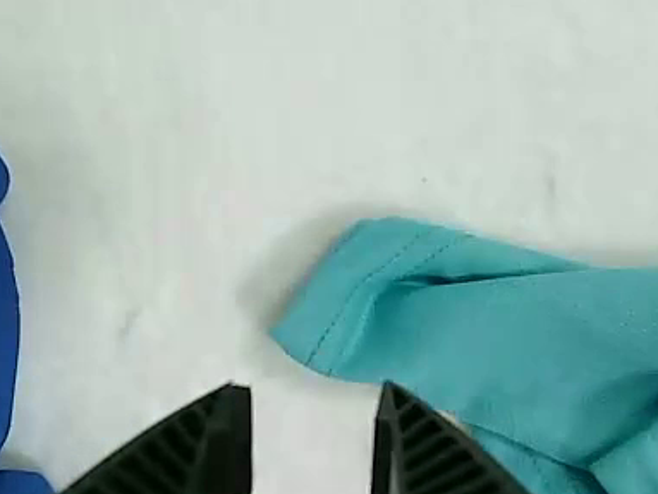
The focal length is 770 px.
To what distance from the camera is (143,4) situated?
0.21 meters

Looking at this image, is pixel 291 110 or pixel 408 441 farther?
pixel 291 110

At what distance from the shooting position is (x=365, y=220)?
0.21 metres

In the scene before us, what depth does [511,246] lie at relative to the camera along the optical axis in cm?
21.1

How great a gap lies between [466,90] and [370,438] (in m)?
0.10

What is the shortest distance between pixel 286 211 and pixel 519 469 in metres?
0.10

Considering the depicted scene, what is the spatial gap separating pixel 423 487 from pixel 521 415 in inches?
4.75

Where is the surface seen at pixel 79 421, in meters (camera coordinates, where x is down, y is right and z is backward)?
(0.051, -0.073, -0.222)

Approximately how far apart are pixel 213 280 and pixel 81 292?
3.9cm

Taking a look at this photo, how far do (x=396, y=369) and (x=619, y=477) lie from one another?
0.07 metres

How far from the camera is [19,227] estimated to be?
218mm

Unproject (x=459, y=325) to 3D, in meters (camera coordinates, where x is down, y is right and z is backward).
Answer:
(0.021, 0.035, -0.212)

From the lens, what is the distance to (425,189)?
0.21 m

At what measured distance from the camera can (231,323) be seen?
218mm

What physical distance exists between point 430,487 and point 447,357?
0.11 m

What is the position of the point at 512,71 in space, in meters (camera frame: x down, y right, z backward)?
(-0.046, 0.048, -0.210)

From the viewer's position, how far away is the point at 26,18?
213 mm

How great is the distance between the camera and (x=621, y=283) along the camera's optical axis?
211 mm

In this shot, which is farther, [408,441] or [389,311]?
[389,311]

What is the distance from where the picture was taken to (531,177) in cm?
21.3
